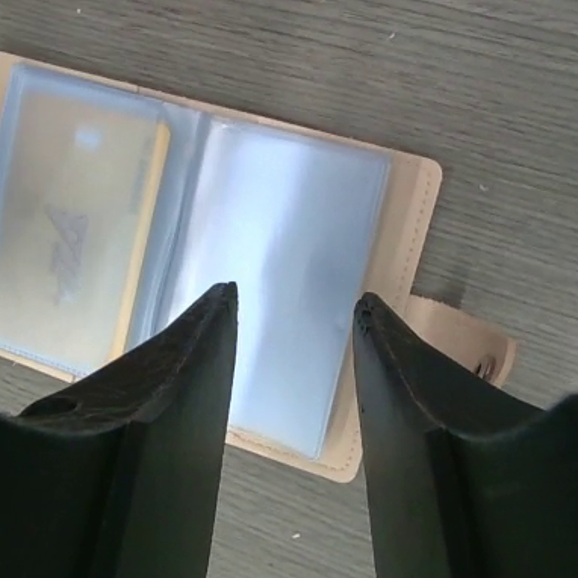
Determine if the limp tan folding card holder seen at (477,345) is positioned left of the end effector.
No
